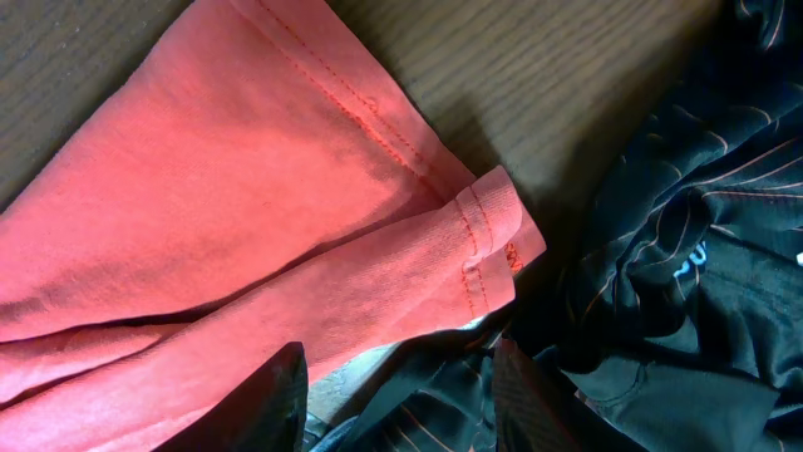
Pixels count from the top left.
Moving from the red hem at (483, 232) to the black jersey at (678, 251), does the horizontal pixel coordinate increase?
Yes
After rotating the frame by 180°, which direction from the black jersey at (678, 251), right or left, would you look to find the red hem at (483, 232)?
Right
